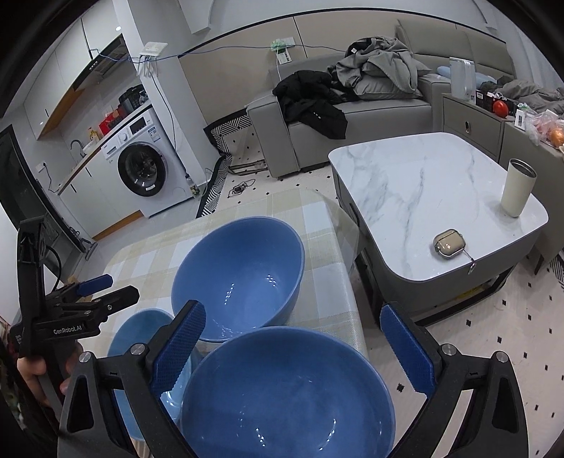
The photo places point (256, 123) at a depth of 1.27 meters.
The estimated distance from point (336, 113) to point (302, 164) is 0.43 meters.
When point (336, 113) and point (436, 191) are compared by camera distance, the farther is point (336, 113).
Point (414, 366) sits 0.06 meters from the camera.
